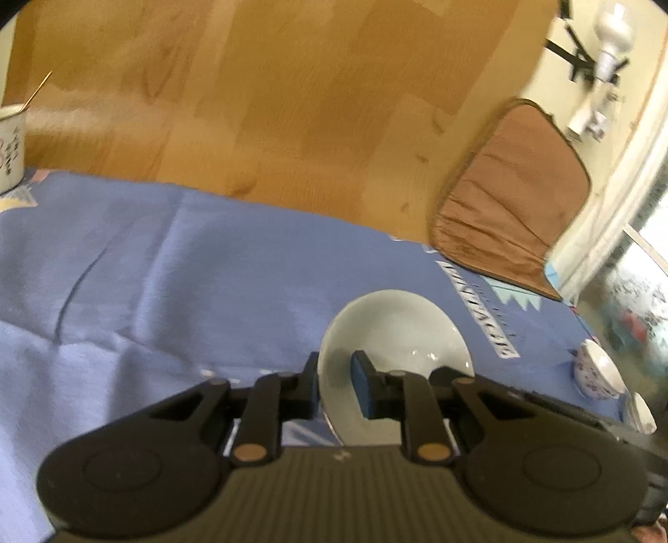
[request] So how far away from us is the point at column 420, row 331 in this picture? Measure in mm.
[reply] 170 mm or so.
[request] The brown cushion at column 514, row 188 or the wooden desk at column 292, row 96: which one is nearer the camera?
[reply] Going with the wooden desk.
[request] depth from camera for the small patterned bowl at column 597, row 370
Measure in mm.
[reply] Close to 270 mm.
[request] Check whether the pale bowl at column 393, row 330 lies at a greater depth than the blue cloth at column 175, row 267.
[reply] no
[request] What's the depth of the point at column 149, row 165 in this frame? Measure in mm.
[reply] Roughly 303 mm from the viewpoint.
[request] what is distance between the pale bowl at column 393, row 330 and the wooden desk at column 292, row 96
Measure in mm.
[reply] Somewhere around 321 mm.
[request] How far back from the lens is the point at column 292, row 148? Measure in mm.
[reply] Maybe 378 mm.
